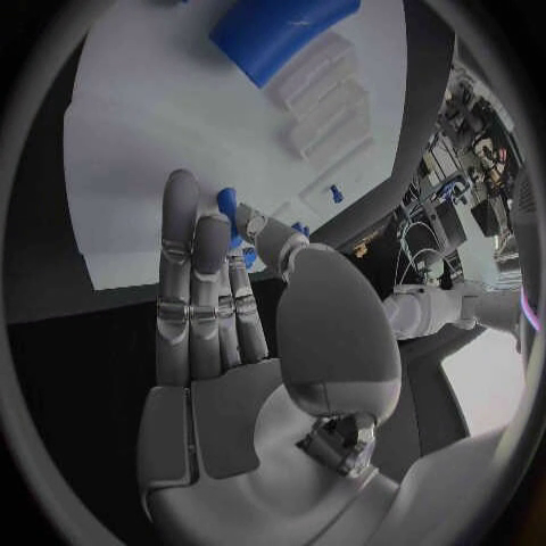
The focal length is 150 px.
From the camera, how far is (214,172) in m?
0.114

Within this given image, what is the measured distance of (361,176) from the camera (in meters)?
0.198

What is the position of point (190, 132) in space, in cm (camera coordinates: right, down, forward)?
(-5.1, -7.3, 7.7)

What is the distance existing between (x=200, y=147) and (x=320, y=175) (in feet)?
0.463

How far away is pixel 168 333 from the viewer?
6.9cm

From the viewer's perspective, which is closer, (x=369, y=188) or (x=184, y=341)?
(x=184, y=341)

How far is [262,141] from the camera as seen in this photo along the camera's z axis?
10.7 cm

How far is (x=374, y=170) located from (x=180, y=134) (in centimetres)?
26.6

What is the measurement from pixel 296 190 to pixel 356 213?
0.890 ft

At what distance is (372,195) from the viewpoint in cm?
29.1

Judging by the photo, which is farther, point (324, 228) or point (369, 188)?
point (324, 228)

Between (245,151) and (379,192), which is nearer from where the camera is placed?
(245,151)

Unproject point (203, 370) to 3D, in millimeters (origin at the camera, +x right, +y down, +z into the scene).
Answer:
(-38, 45, 78)

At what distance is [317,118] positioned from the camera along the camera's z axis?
9.6 centimetres

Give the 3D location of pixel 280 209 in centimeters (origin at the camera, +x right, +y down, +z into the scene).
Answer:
(1.7, -7.0, 20.7)

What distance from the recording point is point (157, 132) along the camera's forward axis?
0.065m

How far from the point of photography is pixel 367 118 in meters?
0.106

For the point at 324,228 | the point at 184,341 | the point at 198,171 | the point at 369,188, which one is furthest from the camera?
the point at 324,228

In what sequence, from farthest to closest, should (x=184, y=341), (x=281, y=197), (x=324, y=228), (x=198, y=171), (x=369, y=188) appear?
(x=324, y=228)
(x=369, y=188)
(x=281, y=197)
(x=198, y=171)
(x=184, y=341)

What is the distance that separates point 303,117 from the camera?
9.2cm

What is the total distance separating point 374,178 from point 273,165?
0.212 metres

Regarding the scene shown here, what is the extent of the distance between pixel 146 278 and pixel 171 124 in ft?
0.638

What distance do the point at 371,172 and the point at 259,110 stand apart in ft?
0.690
